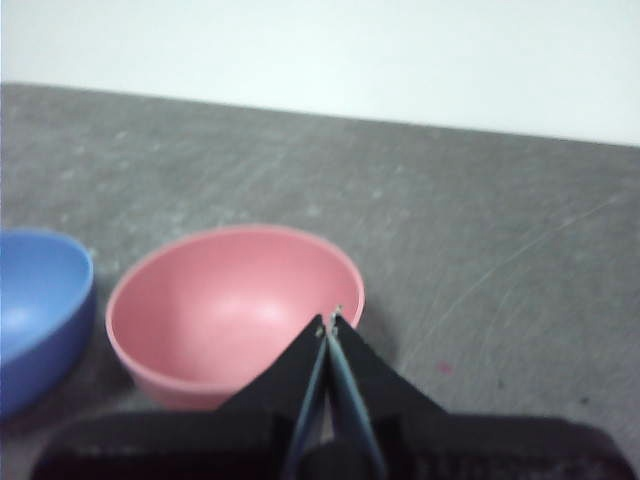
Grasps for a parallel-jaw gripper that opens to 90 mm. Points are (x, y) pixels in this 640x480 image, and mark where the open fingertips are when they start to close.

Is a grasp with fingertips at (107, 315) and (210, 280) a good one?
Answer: No

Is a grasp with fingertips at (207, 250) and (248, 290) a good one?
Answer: Yes

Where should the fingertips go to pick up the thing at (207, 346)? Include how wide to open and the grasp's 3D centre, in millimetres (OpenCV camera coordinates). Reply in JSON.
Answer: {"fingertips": [[333, 330], [371, 331]], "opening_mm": 24, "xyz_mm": [16, 60, 290]}

